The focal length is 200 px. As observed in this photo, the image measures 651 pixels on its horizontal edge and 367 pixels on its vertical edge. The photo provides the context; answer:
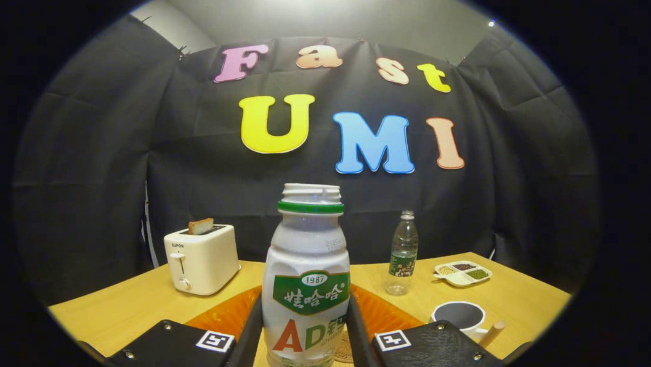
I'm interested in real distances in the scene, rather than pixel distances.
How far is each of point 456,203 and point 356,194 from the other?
47.2 cm

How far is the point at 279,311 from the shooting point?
0.285 feet

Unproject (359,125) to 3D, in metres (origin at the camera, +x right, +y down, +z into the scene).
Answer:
(0.134, -0.262, 0.758)

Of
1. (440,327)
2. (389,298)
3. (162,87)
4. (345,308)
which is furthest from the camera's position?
(162,87)

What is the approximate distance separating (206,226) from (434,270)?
0.65m

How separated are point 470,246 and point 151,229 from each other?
150.2cm

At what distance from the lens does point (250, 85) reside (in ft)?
2.44

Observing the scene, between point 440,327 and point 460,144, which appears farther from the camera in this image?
point 460,144

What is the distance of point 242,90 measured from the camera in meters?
0.74

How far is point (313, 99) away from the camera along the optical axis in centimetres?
75.9

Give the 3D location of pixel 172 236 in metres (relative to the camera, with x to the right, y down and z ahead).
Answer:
(-0.321, 0.118, 0.322)

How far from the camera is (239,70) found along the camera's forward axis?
2.453 feet

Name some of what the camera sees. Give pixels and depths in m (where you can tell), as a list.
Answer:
- round brown coaster (345, 349)
- orange mat (223, 316): 0.074 m
- cup (459, 317): 0.144 m
- white toaster (202, 258): 0.322 m
- pale wooden stick (493, 333)
- clear water bottle (403, 254)

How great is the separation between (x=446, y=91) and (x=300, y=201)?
3.766 ft

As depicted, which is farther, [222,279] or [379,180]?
[379,180]

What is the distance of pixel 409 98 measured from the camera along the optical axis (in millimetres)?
793

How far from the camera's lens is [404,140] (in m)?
0.77

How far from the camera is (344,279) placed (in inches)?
3.91
